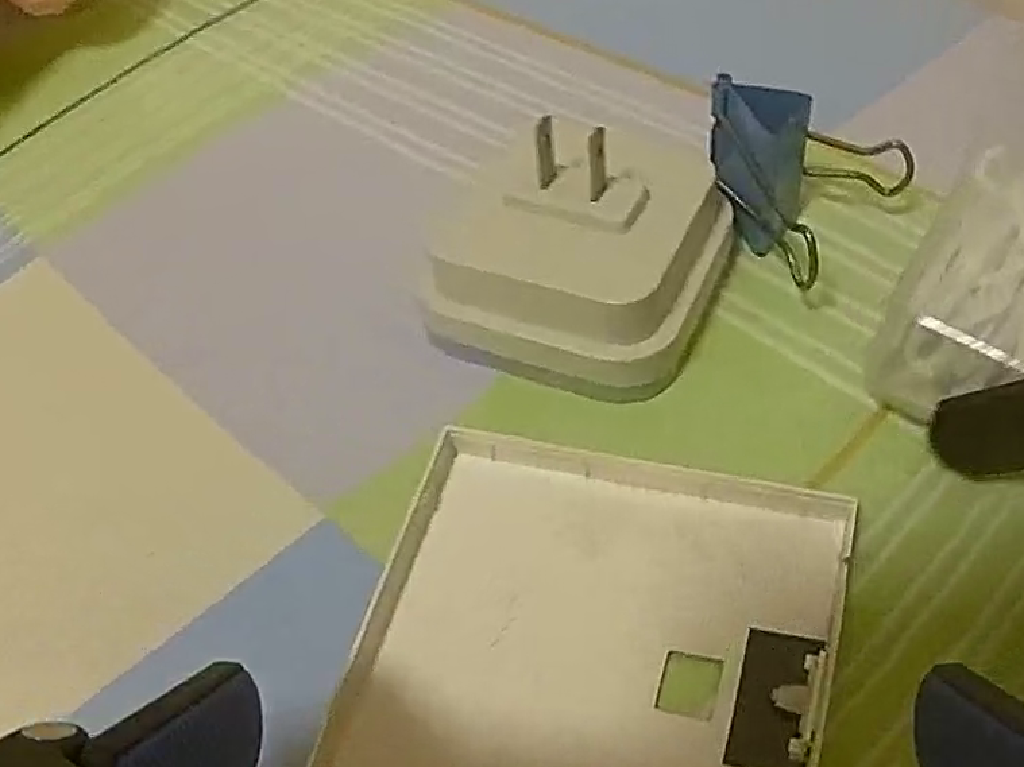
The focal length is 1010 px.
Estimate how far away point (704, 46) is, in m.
0.306
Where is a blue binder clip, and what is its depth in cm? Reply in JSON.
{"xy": [764, 128], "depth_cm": 22.4}
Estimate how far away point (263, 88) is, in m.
0.307
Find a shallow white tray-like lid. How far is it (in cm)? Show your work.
Location: (591, 669)
Opposite edges: (362, 627), (824, 713)
Apparent size = √((824 − 362)² + (713 − 627)²) = 470 px
Actual size ≈ 8.7 cm
Distance = focal length × actual size / apparent size = 1010 × 8.7 / 470 = 18.7 cm
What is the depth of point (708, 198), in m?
0.223
